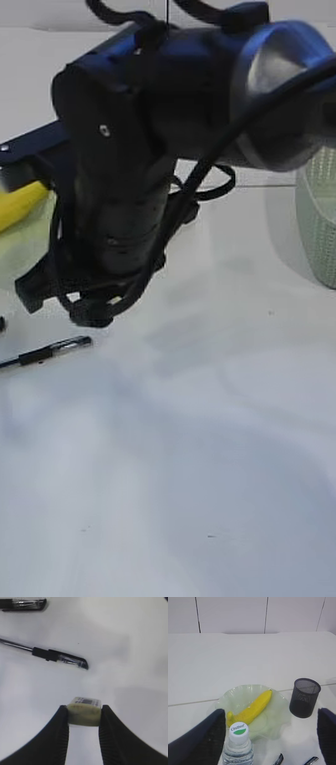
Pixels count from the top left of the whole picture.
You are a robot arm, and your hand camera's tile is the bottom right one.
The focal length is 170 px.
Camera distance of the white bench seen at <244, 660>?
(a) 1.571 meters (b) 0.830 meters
(b) 0.830 meters
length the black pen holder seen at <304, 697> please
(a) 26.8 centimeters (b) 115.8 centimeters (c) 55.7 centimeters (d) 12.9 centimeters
(d) 12.9 centimeters
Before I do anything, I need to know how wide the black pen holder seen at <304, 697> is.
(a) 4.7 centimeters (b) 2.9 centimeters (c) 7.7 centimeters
(c) 7.7 centimeters
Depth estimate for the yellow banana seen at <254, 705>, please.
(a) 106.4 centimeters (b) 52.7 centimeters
(b) 52.7 centimeters
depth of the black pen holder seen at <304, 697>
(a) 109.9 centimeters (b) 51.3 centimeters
(b) 51.3 centimeters
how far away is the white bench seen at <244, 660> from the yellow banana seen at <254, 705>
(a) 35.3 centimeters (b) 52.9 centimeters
(a) 35.3 centimeters
